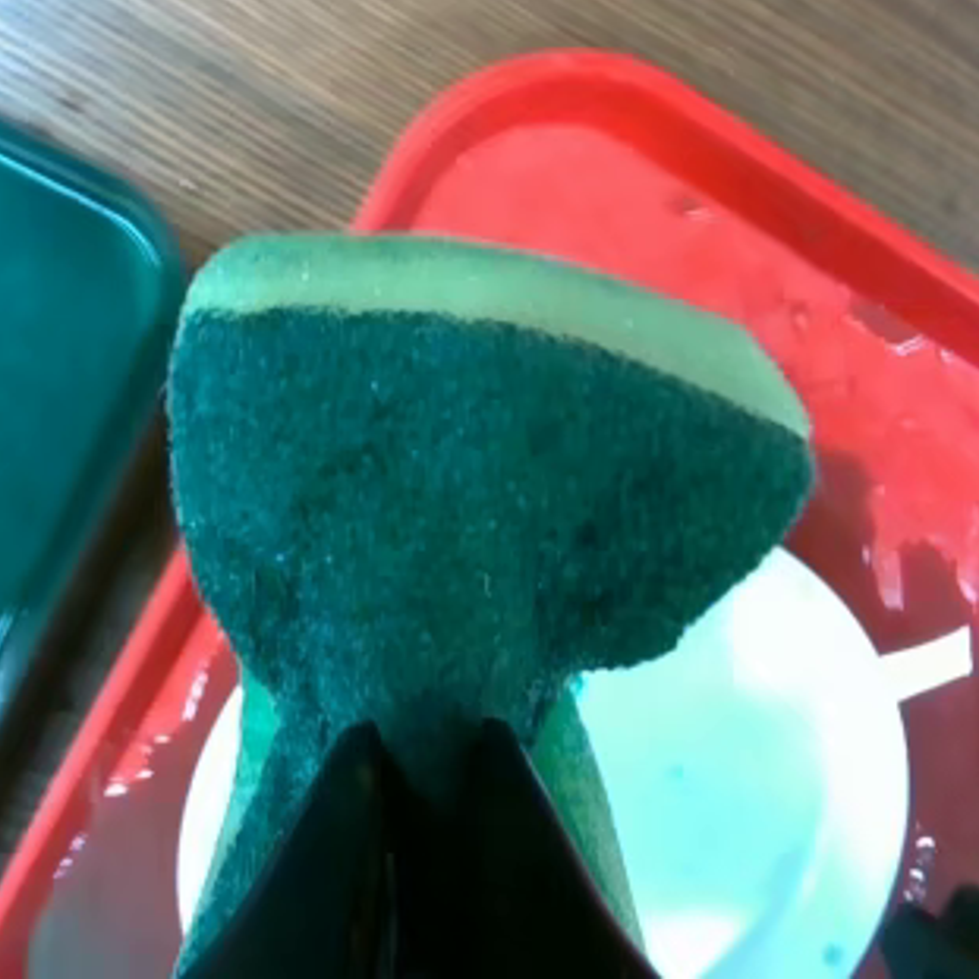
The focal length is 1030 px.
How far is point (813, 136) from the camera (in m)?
0.253
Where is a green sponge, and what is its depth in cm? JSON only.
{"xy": [489, 445], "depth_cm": 9.2}
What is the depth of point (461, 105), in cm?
22.1
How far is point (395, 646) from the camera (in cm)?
9.2
